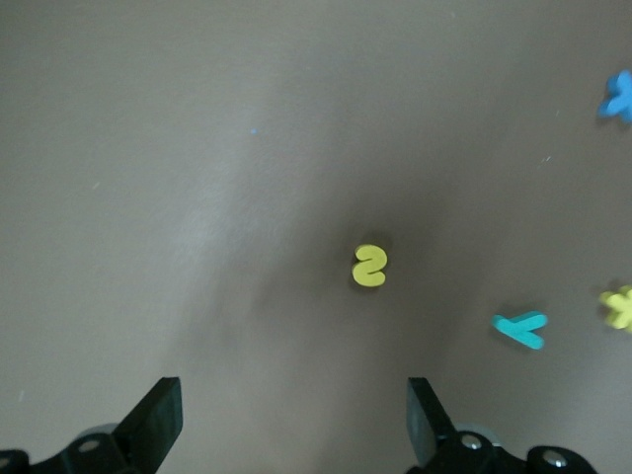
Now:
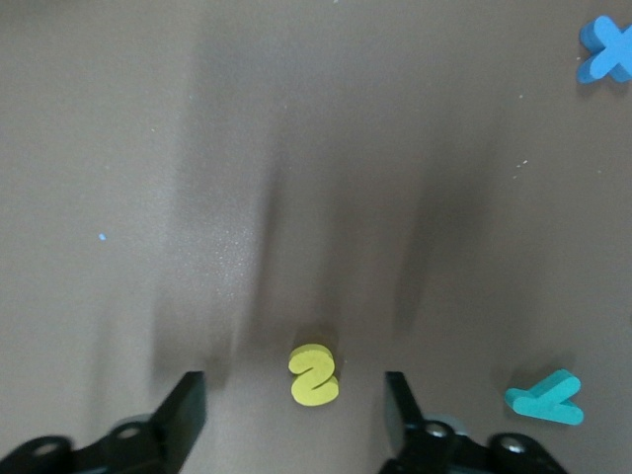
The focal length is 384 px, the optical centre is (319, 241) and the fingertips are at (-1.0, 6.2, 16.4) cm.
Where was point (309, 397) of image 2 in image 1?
[364, 279]
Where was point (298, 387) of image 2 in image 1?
[358, 270]
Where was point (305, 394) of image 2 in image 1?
[362, 276]
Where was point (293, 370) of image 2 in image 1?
[358, 257]
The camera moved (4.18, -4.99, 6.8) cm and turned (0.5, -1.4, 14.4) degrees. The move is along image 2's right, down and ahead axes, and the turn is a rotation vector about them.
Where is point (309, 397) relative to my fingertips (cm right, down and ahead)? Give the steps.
Match in image 1: (364, 279)
Lens distortion: small
Without the rotation = (364, 279) rotated by (-0.5, 1.4, -14.4) degrees = (382, 269)
Shift in y = 269 − 397 = -128 px
Pixels from centre = 269 − 241 = 28 px
Depth = (focal length × move down − pixels from centre × move ahead) / shift = (384 × (-4.99) − 28 × 6.8) / (-128) = (-1916.16 − 190.4) / (-128) = -2106.56 / (-128) = 16.5 cm
Right of the camera = (x − centre x) × depth / focal length = (309 − 319) × 16.5 / 384 = -0.4 cm
Down from the camera = (y − centre y) × depth / focal length = (397 − 241) × 16.5 / 384 = 6.7 cm
From the fingertips = (right, down, depth) − fingertips = (-0.4, 6.7, 16.5) − (-1.0, 6.2, 16.4) = (0.6, 0.5, 0.1) cm
Would the fingertips close on that exact spot? yes
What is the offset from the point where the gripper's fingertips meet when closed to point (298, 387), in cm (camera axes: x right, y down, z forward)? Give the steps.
Match in image 1: (358, 270)
Lens distortion: small
Without the rotation = (358, 270) rotated by (-0.5, 1.4, -14.4) degrees = (374, 262)
Shift in y = 262 − 387 = -125 px
Pixels from centre = 262 − 241 = 21 px
Depth = (focal length × move down − pixels from centre × move ahead) / shift = (384 × (-4.99) − 21 × 6.8) / (-125) = (-1916.16 − 142.8) / (-125) = -2058.96 / (-125) = 16.5 cm
Right of the camera = (x − centre x) × depth / focal length = (298 − 319) × 16.5 / 384 = -0.9 cm
Down from the camera = (y − centre y) × depth / focal length = (387 − 241) × 16.5 / 384 = 6.3 cm
From the fingertips = (right, down, depth) − fingertips = (-0.9, 6.3, 16.5) − (-1.0, 6.2, 16.4) = (0.1, 0.1, 0.1) cm
Would the fingertips close on that exact spot? yes
